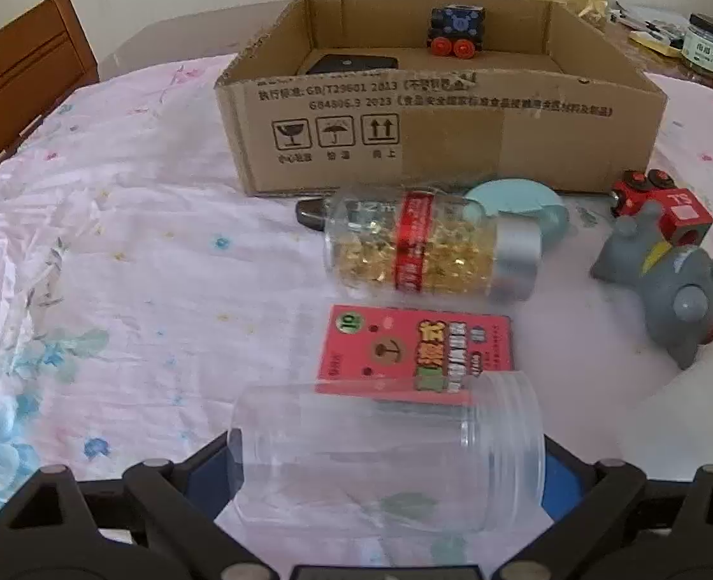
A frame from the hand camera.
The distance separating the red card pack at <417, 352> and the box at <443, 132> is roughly 122mm.
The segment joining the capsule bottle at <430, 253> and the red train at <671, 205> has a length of 151mm.
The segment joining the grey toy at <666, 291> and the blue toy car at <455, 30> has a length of 313mm.
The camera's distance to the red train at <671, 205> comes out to 219mm.
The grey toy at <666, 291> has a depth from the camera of 176mm.
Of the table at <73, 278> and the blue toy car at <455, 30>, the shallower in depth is the table.
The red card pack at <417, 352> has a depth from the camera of 186mm.
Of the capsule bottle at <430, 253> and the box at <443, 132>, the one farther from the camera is the box.
